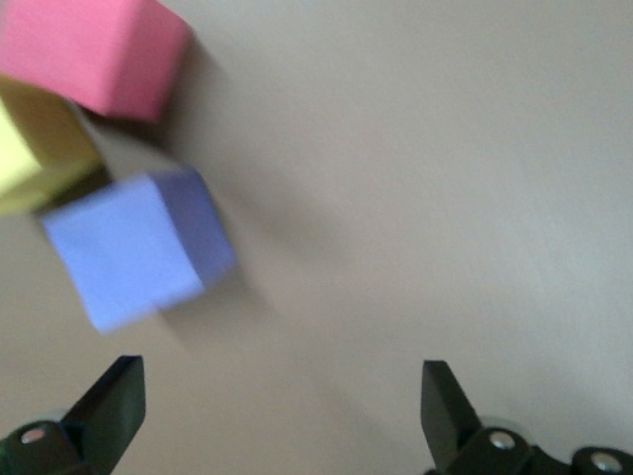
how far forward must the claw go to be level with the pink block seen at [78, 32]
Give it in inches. Still 2.4 inches.
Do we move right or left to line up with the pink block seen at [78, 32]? It's left for the pink block seen at [78, 32].
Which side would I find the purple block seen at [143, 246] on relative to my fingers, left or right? Hmm, left.
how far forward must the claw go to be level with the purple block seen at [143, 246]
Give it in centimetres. About 6.4 centimetres along the axis.
